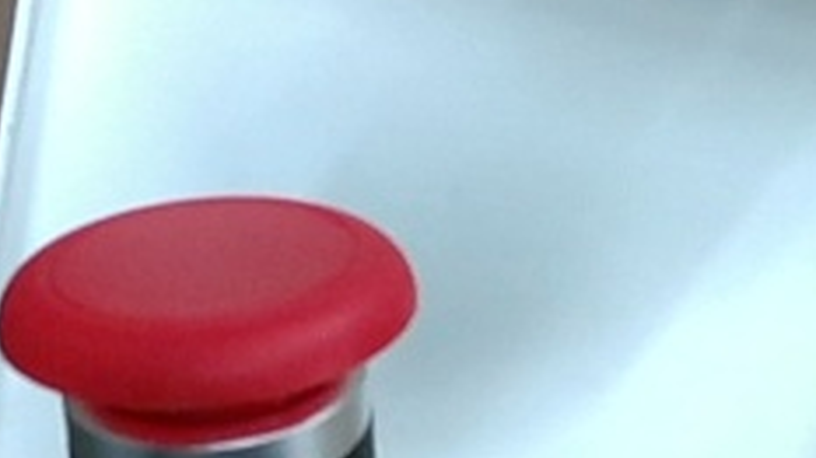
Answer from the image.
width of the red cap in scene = 3.8 centimeters
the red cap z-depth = 12.2 centimeters
